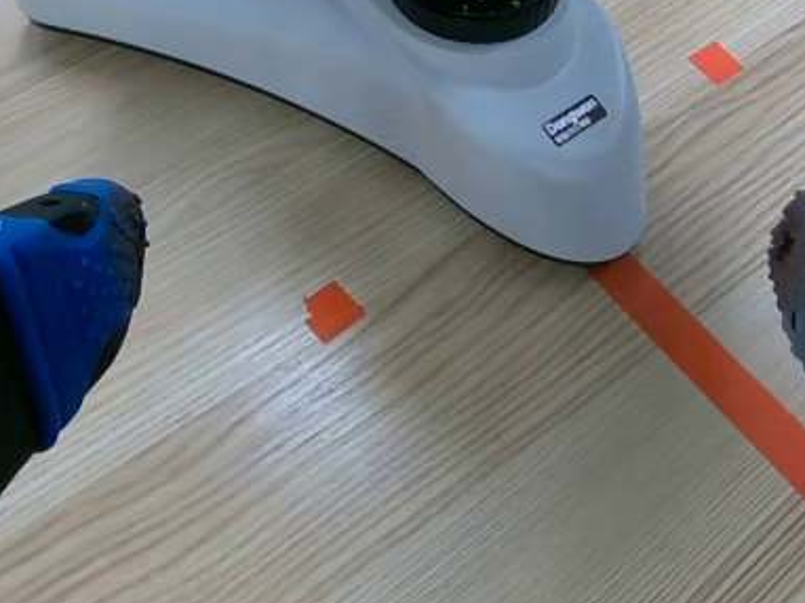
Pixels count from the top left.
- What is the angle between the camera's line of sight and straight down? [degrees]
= 26
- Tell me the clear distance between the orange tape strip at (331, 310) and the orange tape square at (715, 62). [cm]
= 20
